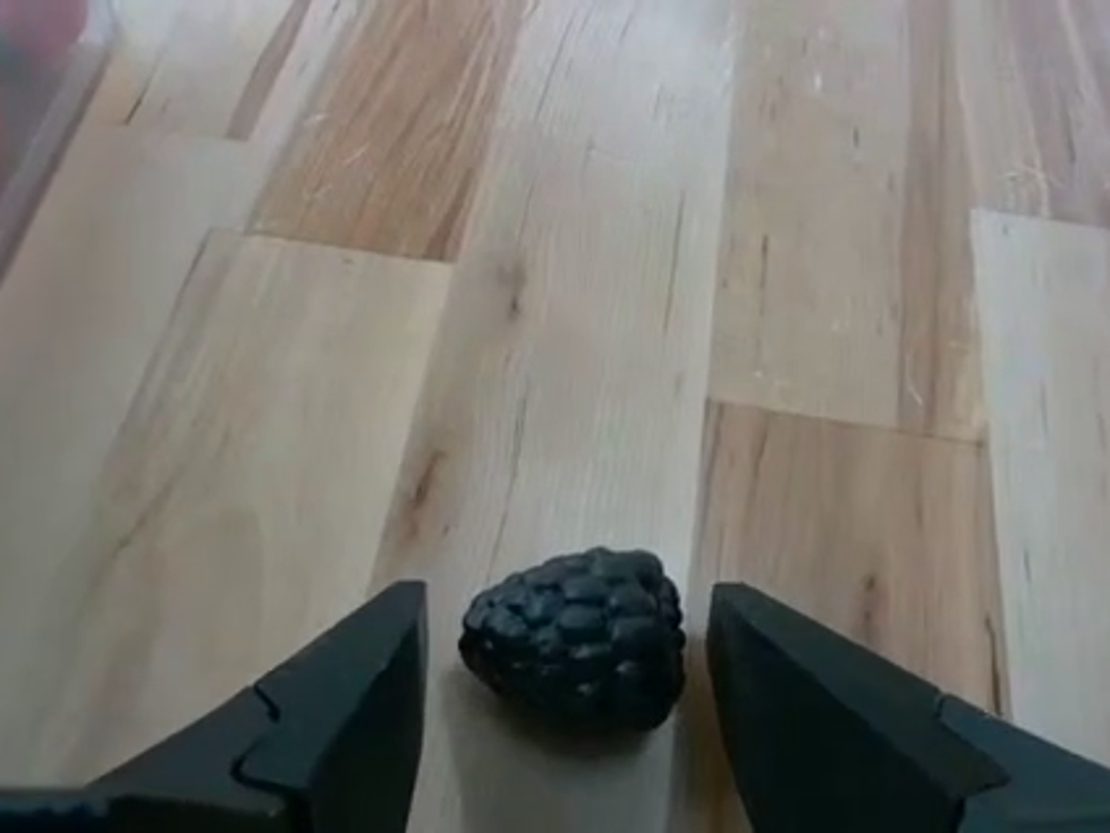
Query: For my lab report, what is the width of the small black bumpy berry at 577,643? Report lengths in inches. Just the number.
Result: 1.1
